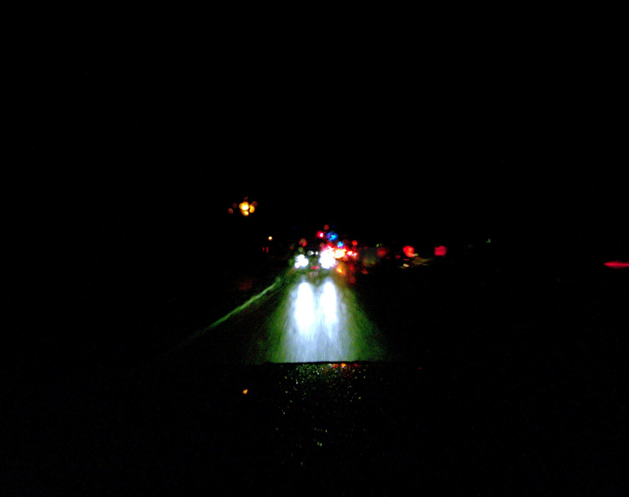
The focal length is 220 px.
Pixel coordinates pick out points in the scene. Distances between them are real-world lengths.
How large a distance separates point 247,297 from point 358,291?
13.5 ft

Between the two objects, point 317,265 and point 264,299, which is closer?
point 264,299

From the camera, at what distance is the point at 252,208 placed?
21868 mm

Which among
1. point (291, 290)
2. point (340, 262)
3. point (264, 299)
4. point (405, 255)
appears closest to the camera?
point (264, 299)

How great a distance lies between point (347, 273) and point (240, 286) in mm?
7626

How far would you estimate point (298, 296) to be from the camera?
8.14 m

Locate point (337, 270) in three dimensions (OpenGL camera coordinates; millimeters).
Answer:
(1667, -1517, -16857)

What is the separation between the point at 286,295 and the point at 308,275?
5112 mm

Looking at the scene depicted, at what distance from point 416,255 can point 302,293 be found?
23.4 ft

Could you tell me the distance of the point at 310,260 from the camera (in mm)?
13462

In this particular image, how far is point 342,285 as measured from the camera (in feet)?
33.0

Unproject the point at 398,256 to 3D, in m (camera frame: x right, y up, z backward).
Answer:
(5.32, -0.37, -14.21)

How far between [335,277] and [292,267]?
718 centimetres

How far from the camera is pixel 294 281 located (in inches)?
463

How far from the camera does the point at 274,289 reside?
952cm

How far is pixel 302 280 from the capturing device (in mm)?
12017

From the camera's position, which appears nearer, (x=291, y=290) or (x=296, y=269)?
(x=291, y=290)

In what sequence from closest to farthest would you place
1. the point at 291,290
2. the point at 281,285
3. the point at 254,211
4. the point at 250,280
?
the point at 291,290, the point at 281,285, the point at 250,280, the point at 254,211

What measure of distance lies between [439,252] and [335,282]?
19.6 feet

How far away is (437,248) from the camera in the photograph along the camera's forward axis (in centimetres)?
1184

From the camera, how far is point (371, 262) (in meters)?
25.4

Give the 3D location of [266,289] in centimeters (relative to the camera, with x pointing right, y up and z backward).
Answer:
(-198, -154, -894)

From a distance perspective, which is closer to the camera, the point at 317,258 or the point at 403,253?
the point at 403,253
